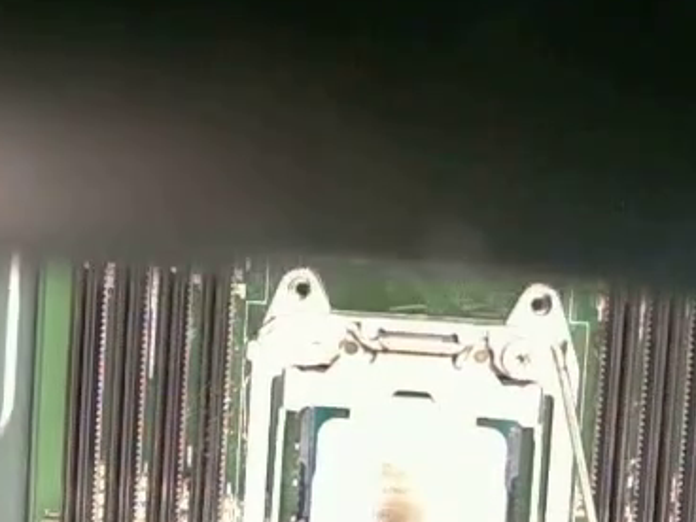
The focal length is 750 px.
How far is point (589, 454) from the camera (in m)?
0.173
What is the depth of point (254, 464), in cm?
17.5
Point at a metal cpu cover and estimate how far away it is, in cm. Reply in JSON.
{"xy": [407, 435], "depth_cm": 16.8}
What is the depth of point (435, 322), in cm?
17.1
